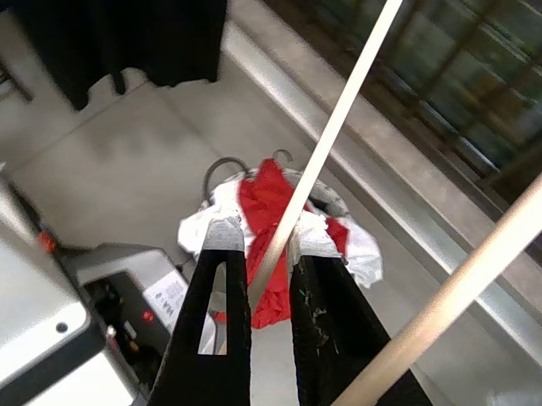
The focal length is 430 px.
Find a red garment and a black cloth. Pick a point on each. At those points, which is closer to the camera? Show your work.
Red garment: pixel (263, 193), depth ≈ 99.3 cm
Black cloth: pixel (95, 37), depth ≈ 76.0 cm
Depths: 76.0 < 99.3
Closer: black cloth
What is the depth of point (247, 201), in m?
1.00
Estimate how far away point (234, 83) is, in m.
1.47
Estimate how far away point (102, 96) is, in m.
1.48
